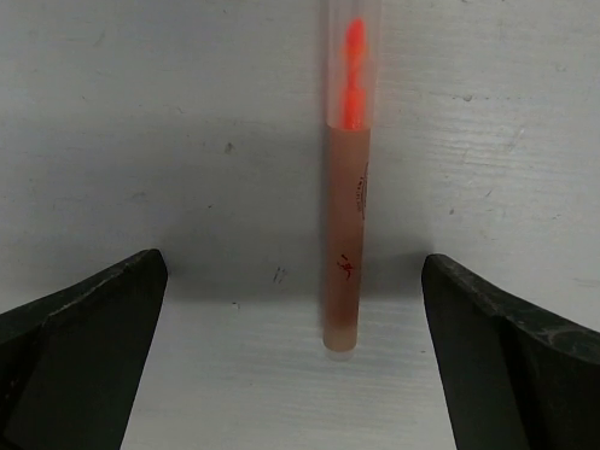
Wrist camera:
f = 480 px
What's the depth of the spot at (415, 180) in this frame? 0.139 meters
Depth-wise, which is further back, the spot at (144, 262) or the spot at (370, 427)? the spot at (370, 427)
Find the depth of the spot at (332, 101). 0.126 meters
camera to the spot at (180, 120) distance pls 0.132 meters
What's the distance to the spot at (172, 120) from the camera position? 0.132 meters
